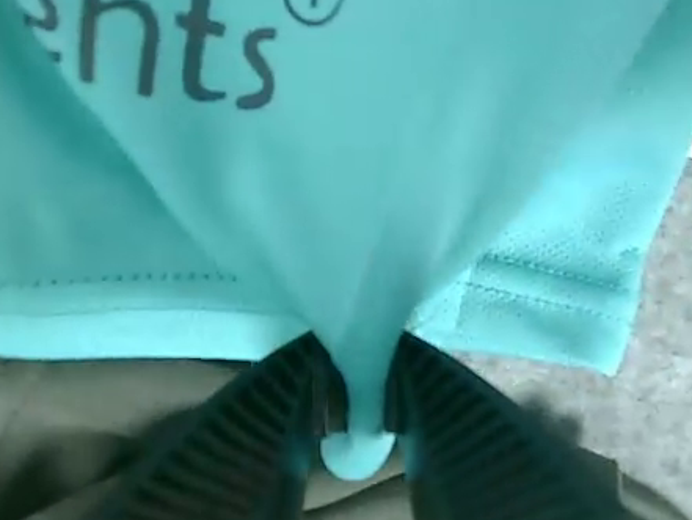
Prompt: Is it the point at (620, 393) or the point at (212, 269) that's closer to the camera?
Response: That would be the point at (212, 269).

Prompt: need distance the point at (300, 401) to the point at (620, 393)
Roughly is fine.
Response: Just about 11 centimeters.

Prompt: Report the depth value at the point at (168, 236). Roughly is fine.
Response: Somewhere near 13 centimeters.

Prompt: From the camera, how far is the point at (554, 314)? Roughly is fine.
Response: The camera is 14 centimeters from the point at (554, 314).

Prompt: How far off is the point at (245, 409) from whoever took this picture? Roughly is fine.
Response: Maybe 11 centimeters.

Prompt: Relative to the camera, is the point at (300, 401) farther off than the point at (229, 303)?
Response: No.

